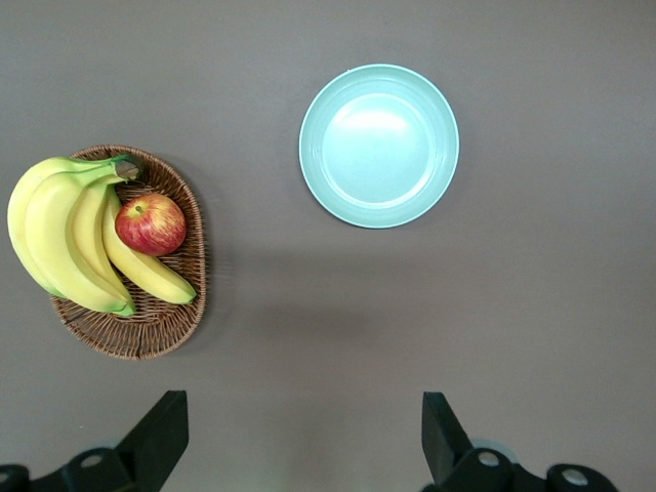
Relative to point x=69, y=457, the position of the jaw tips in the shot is higher.
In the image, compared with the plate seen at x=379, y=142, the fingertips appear lower.
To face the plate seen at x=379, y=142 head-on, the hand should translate 71 millimetres right and 168 millimetres up.
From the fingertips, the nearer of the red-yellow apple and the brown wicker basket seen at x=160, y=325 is the red-yellow apple.
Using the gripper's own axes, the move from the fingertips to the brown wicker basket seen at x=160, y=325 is 225 millimetres left, 74 millimetres down and 373 millimetres forward.
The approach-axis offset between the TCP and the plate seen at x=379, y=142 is 357 millimetres.
